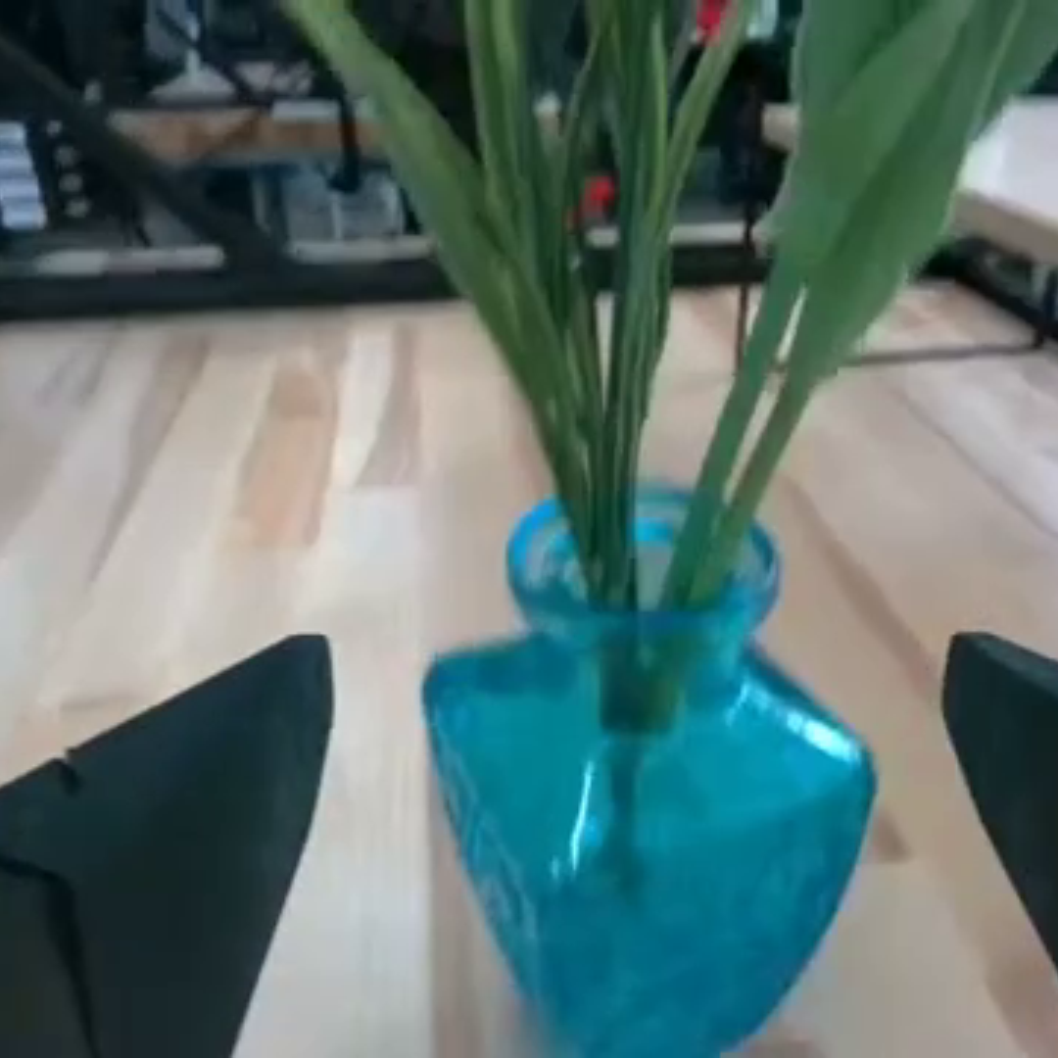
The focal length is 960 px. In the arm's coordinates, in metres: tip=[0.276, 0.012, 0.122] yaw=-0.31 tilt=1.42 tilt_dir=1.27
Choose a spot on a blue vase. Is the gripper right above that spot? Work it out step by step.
Blue vase: at (653, 777)
Going straight down, the gripper lands: below the image
Error right in the image ≈ 0.000 m
Error up in the image ≈ 0.034 m
Image right, in the arm's axes = (cos(yaw), sin(yaw)) = (cos(-0.31), sin(-0.31)) = (0.952, -0.305)
Image up, in the arm's axes = (-sin(yaw), cos(yaw)) = (0.305, 0.952)
Move = error right × image right + error up × image up = 0.000 × (0.952, -0.305) + 0.034 × (0.305, 0.952) = (0.010, 0.032) m
Goal = tip + move = (0.276, 0.012) + (0.010, 0.032) = (0.286, 0.044) m
Distance to move = √(0.010² + 0.032²) = 0.034 m
Lined up (within 0.02 m)? 0.034 ≥ 0.02, so no
